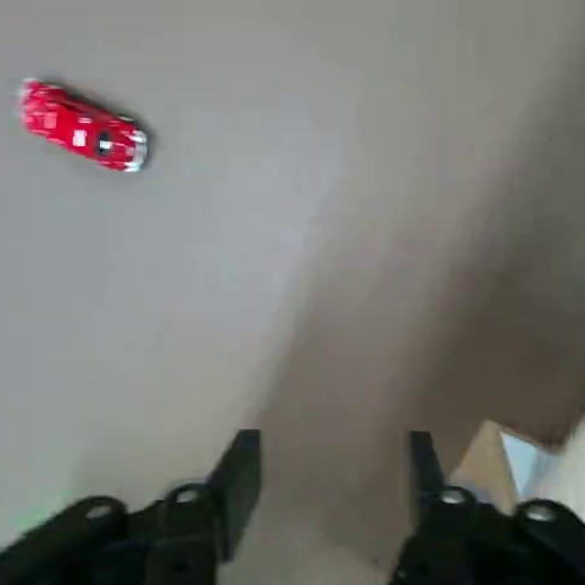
**Question:** Before I do anything, I need to know how wide the red toy car @ 110,139 is. (Unit: centimetres) A rough figure will do.
**Answer:** 4

